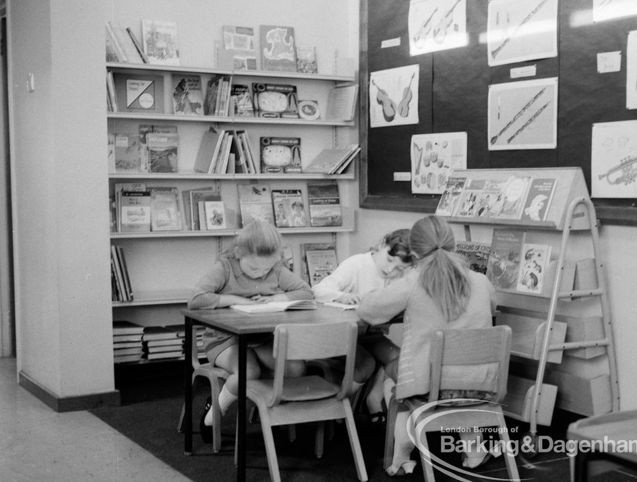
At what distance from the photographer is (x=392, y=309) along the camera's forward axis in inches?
137

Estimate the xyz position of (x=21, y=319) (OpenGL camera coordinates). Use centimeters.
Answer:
(-185, -49, -530)

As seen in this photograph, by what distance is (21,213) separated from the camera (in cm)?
516

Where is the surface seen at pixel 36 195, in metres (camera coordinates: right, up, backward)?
(-1.62, 0.26, -4.89)

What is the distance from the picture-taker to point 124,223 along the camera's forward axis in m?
5.41

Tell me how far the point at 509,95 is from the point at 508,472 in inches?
83.6

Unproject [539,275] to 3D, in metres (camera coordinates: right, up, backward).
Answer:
(1.10, -0.17, -4.24)

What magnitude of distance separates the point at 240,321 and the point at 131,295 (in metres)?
1.97

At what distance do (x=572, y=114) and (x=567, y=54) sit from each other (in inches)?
12.1

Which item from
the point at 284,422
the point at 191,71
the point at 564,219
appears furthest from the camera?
the point at 191,71

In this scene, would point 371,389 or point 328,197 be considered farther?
point 328,197

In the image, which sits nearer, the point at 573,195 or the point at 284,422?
the point at 284,422

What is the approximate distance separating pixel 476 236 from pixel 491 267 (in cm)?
57

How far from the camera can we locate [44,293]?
4844 mm

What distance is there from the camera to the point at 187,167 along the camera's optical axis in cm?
573

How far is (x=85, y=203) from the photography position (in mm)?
4676

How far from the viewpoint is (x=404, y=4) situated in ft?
18.3

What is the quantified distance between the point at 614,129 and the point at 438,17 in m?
1.59

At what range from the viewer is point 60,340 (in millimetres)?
4663

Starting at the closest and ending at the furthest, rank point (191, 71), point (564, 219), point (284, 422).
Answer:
point (284, 422) → point (564, 219) → point (191, 71)

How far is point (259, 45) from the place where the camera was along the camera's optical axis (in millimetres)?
5875

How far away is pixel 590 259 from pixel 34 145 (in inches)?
123
